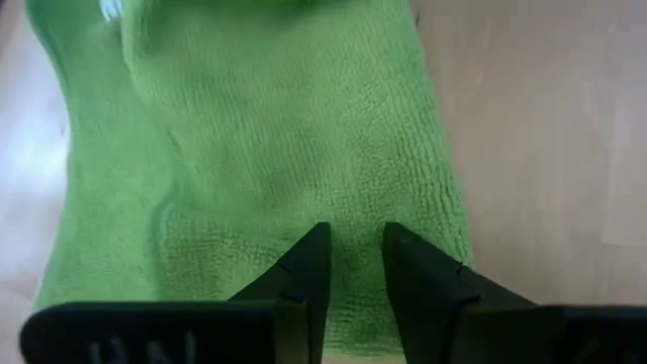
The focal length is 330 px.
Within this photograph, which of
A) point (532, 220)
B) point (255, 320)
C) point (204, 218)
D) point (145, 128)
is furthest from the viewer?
point (145, 128)

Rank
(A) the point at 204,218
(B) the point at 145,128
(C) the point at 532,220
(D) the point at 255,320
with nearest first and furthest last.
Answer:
(D) the point at 255,320, (C) the point at 532,220, (A) the point at 204,218, (B) the point at 145,128

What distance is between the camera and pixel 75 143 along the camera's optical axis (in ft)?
0.568

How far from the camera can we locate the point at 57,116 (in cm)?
19.7

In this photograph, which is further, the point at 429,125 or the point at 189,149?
the point at 189,149

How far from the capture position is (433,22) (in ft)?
0.426

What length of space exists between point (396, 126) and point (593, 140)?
6.2 cm

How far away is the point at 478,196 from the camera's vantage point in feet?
0.362

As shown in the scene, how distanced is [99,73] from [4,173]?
9.7cm

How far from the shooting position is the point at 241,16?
0.139m

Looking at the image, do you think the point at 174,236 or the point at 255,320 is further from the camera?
the point at 174,236

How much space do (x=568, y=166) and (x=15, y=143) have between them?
29.2 cm

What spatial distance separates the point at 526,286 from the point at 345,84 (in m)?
0.091

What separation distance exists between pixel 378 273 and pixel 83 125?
17.2 cm

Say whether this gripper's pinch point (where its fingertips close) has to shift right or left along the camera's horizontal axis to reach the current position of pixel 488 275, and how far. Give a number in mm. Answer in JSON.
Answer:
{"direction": "right", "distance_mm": 42}

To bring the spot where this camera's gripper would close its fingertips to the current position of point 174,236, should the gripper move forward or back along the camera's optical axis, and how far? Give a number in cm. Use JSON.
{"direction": "forward", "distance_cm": 2.4}

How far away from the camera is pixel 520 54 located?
0.116 meters

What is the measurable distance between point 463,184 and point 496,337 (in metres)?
0.073

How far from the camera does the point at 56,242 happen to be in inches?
6.56

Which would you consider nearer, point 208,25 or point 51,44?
point 208,25

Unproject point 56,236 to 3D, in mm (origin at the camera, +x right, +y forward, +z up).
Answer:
(-140, 168, -26)

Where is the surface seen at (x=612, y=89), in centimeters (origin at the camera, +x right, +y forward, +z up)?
(9.2, 10.4, 3.1)

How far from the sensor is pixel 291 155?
0.408ft

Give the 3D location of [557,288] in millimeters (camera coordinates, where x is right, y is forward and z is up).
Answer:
(70, 97, -31)

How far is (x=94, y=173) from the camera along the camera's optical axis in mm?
166

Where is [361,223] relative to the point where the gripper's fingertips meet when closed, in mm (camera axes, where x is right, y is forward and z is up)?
(2, 3, 6)

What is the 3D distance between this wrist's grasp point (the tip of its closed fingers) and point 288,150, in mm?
44
